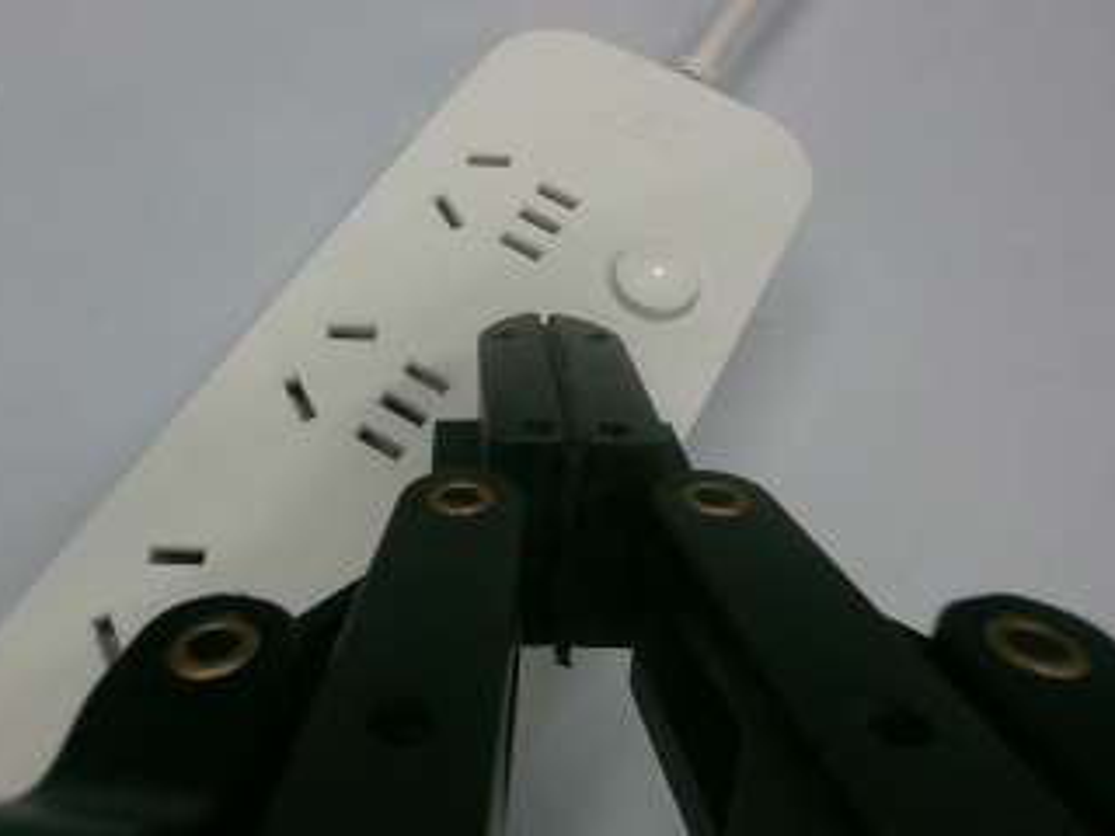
The width across the round button works out to 1.5 centimeters.
Seen from the camera, the white power strip lies at a depth of 12.0 centimeters.
